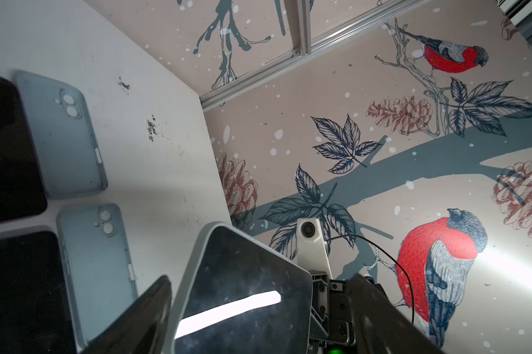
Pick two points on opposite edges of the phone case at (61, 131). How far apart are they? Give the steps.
Actual size ≈ 15.4 cm
Opposite edges: (47, 78), (79, 195)
Size in pixels = sqrt((79 - 47)^2 + (195 - 78)^2) = 121 px
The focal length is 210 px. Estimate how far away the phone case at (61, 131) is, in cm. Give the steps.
Distance from the camera = focal length * actual size / size in pixels = 210 * 15.4 / 121 = 26.7 cm
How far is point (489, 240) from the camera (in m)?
0.530
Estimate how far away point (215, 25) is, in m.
0.548
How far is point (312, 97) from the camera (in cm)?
70.7
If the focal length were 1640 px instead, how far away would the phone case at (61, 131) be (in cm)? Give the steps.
Distance from the camera = focal length * actual size / size in pixels = 1640 * 15.4 / 121 = 208.7 cm
